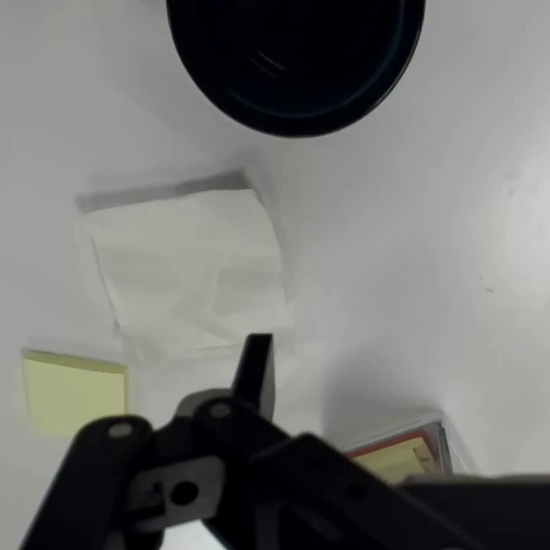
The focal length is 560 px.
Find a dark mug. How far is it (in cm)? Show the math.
Pixel: (296, 126)
Opposite edges: (186, 69), (406, 69)
Size in the image = 406 - 186 = 220 px
True size ≈ 9.3 cm
Distance from the camera = focal length · true size / size in the image = 560 · 9.3 / 220 = 23.7 cm
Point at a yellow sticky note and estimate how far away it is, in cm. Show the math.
Pixel: (75, 394)
Opposite edges: (24, 388), (126, 405)
Size in the image = √((126 - 24)² + (405 - 388)²) = 103 px
True size ≈ 8.2 cm
Distance from the camera = focal length · true size / size in the image = 560 · 8.2 / 103 = 44.6 cm
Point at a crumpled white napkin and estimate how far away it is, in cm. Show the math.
Pixel: (189, 264)
Opposite edges: (107, 292), (280, 263)
Size in the image = √((280 - 107)² + (292 - 263)²) = 175 px
True size ≈ 13.1 cm
Distance from the camera = focal length · true size / size in the image = 560 · 13.1 / 175 = 41.9 cm
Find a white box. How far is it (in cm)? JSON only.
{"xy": [442, 450], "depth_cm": 43.0}
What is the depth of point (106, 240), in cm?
38.7
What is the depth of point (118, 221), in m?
0.377
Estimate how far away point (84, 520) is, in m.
0.085
